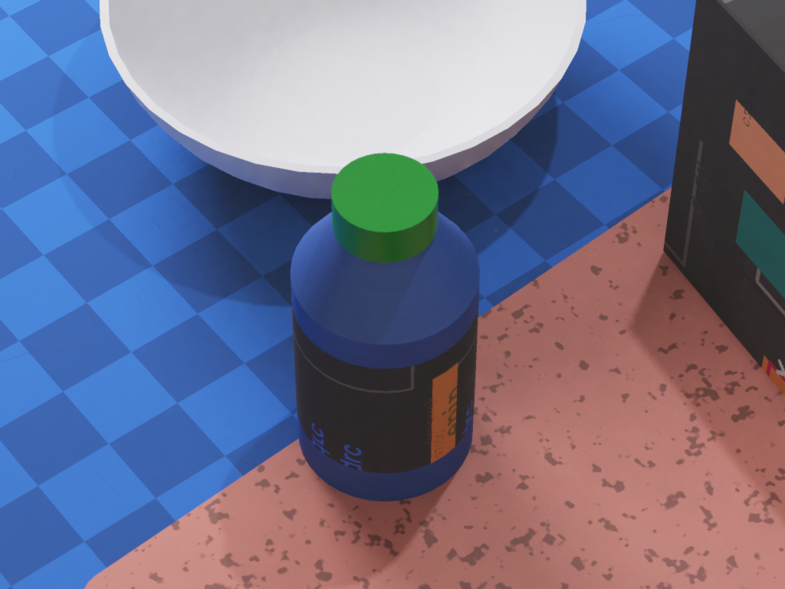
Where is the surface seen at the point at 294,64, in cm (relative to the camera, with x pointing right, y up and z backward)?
(-3.5, 8.2, -86.9)

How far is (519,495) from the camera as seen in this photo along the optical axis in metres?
0.75

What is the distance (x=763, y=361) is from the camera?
781 millimetres

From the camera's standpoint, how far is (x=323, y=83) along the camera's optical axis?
863 mm

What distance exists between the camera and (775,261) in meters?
0.75

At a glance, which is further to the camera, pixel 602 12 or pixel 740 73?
pixel 602 12

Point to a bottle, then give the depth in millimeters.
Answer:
[385,334], 692 millimeters

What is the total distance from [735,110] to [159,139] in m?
0.22

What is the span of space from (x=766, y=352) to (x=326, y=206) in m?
0.16

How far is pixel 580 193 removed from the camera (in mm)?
835

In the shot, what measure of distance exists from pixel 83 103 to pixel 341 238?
0.675 ft

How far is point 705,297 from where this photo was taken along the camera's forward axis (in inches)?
31.55

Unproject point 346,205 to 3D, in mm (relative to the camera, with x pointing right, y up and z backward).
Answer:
(-13, 25, -681)

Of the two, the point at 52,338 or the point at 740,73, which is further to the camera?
the point at 52,338

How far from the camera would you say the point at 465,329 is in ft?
2.32

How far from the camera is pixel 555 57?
0.82 meters

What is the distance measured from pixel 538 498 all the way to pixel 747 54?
15.1cm
